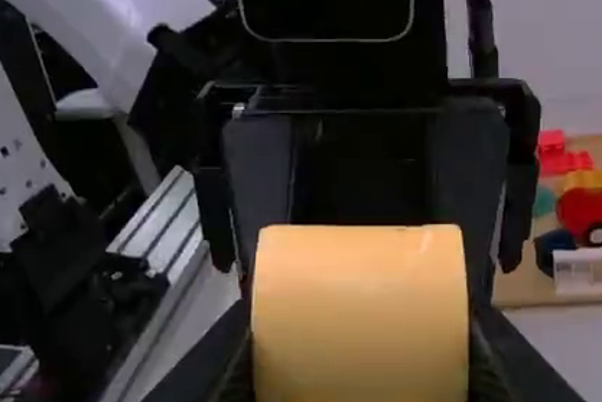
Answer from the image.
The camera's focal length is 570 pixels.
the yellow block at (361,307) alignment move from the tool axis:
left: 0.0 inches, then up: 0.5 inches
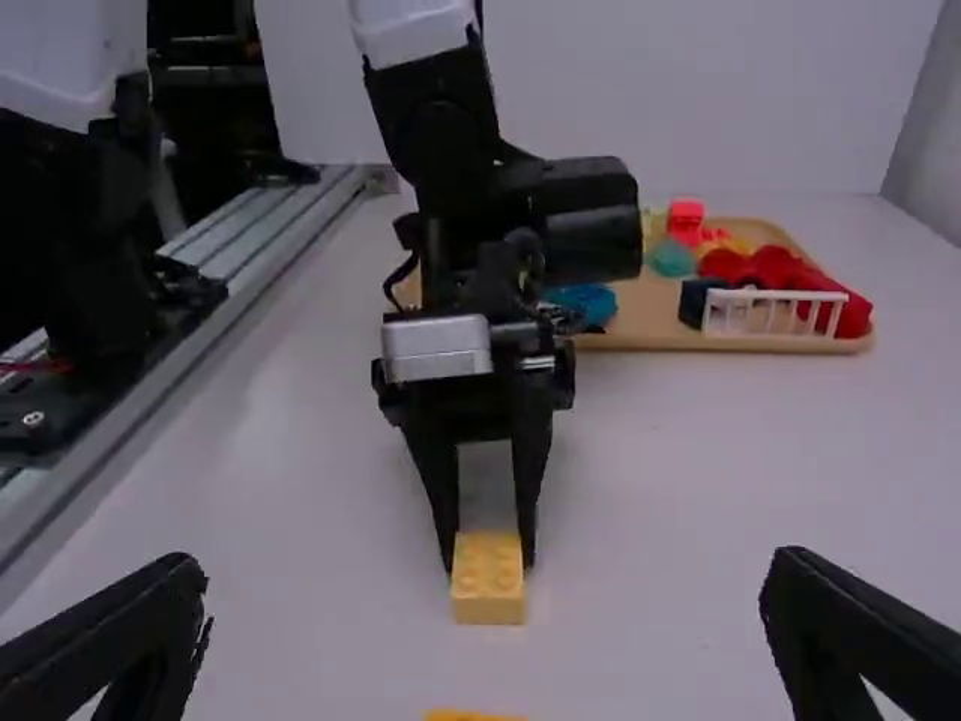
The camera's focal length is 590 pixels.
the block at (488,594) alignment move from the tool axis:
right: 0.1 inches, then down: 5.1 inches
